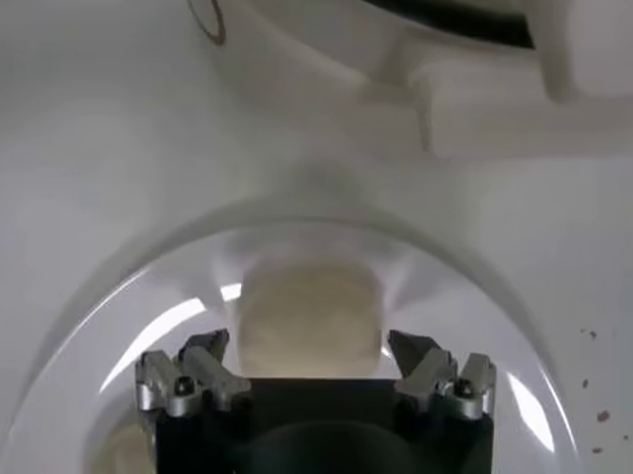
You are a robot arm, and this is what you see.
> the depth at pixel (x=365, y=314)?
roughly 0.25 metres
> Which one is more in the foreground, pixel (x=237, y=322) or pixel (x=386, y=54)?
pixel (x=386, y=54)
> Is pixel (x=395, y=295) farther from the camera than pixel (x=255, y=448)?
yes
> What distance separates pixel (x=547, y=361) from the camera?
roughly 0.27 metres
> Can you tell how far pixel (x=215, y=161) is from the camera?
roughly 0.26 metres
